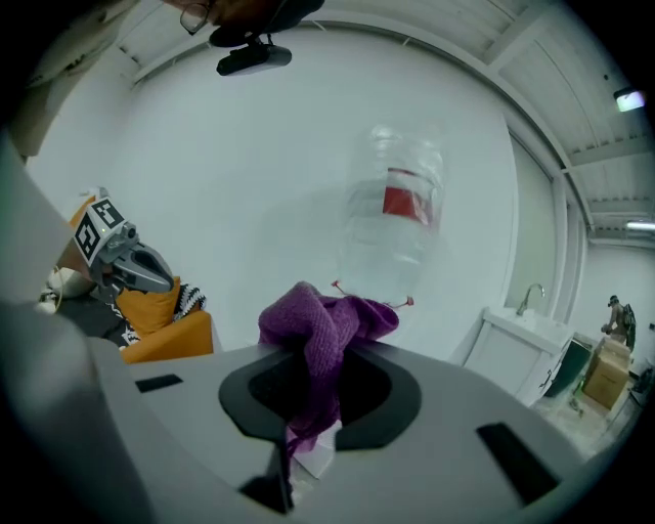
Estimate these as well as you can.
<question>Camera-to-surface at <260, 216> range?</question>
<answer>~606 mm</answer>
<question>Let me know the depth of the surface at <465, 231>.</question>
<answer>~609 mm</answer>
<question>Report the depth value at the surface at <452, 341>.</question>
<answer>~682 mm</answer>
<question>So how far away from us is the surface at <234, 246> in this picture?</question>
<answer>~620 mm</answer>
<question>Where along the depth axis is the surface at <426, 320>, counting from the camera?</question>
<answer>~652 mm</answer>
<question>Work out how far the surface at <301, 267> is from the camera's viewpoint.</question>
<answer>~632 mm</answer>
